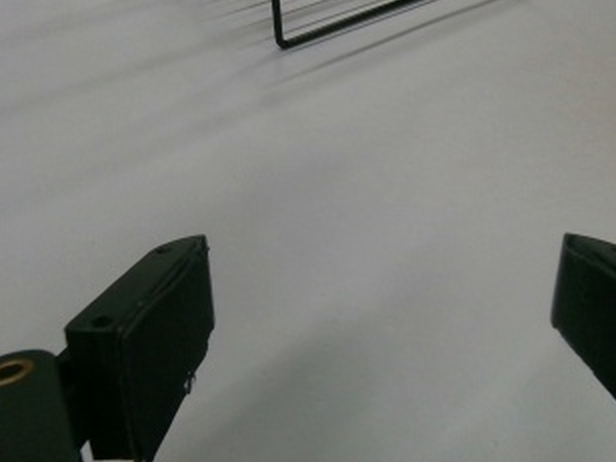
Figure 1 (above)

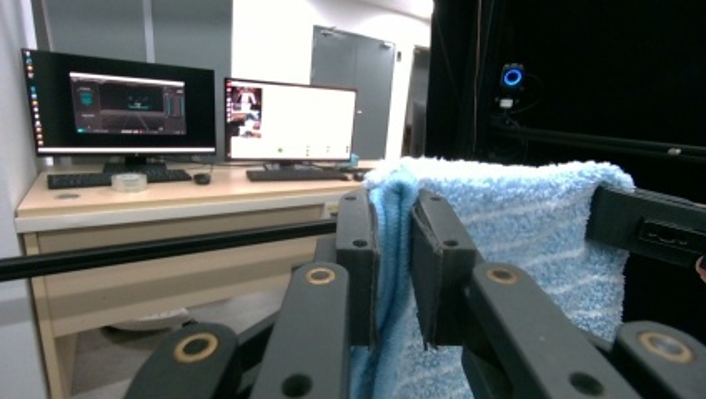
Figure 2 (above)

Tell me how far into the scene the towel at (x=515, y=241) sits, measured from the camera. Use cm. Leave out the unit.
13.8
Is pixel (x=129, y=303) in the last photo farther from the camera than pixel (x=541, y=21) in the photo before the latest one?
Yes.
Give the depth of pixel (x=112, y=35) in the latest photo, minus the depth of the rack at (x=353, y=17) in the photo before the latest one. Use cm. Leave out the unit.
119.5
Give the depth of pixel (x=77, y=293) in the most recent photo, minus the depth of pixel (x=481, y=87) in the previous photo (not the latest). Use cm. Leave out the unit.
88.1
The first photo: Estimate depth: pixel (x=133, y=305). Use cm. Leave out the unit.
7.2
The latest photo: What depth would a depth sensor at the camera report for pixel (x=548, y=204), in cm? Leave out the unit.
14.2
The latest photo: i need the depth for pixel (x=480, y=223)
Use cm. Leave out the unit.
12.4
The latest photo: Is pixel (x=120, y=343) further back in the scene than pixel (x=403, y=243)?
Yes.
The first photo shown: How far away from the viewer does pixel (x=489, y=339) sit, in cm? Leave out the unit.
14.5
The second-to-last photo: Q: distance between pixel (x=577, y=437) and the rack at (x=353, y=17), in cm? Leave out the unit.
24.5
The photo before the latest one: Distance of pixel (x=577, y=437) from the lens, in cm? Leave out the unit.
12.6
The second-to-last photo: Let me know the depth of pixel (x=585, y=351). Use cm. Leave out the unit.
8.2
